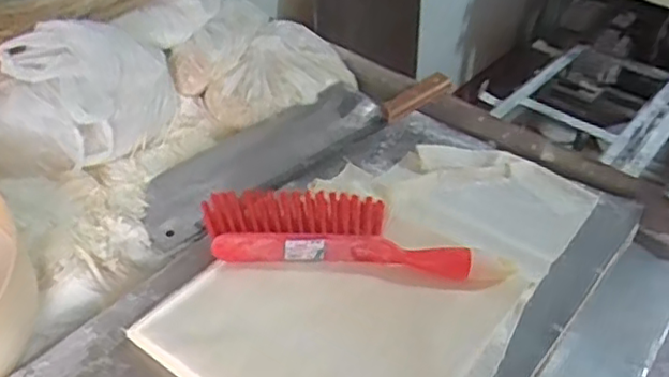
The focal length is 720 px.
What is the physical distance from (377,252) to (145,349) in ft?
0.796

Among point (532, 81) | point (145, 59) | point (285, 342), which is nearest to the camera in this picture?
point (285, 342)

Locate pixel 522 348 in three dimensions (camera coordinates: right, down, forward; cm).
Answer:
(20.1, 17.1, 76.5)

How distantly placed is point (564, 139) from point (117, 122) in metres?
2.178

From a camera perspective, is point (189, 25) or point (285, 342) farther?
point (189, 25)

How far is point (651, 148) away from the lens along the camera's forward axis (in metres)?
2.353

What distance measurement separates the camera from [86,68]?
31.56 inches

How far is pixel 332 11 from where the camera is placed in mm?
1473

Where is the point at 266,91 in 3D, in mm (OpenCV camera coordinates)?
(-89, -127, 937)

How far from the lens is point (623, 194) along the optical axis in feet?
3.052

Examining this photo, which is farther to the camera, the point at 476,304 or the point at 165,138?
the point at 165,138

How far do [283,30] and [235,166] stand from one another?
242 mm

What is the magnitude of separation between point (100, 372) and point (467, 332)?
0.345 m

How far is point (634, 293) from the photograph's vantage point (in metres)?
0.829

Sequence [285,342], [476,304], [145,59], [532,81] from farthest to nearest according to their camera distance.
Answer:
[532,81] > [145,59] > [476,304] > [285,342]

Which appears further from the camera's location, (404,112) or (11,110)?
(404,112)

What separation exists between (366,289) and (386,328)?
0.047 metres

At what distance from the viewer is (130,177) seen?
2.726 feet

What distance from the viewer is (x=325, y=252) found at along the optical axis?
0.719m

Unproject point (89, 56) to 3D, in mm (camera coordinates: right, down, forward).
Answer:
(-273, -148, 799)

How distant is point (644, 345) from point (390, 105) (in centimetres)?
42.9

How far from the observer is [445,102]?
3.280 ft

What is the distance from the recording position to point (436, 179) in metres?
0.909
